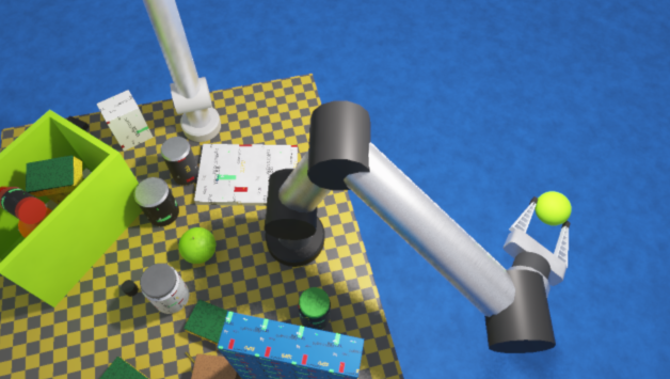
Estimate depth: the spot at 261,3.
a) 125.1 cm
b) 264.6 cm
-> b) 264.6 cm
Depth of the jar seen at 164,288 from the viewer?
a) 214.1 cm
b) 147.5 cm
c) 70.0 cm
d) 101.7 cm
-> d) 101.7 cm
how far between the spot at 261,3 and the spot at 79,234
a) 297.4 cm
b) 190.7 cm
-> b) 190.7 cm
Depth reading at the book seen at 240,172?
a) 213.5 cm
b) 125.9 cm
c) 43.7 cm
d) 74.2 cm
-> b) 125.9 cm
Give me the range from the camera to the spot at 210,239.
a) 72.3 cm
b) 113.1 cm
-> b) 113.1 cm
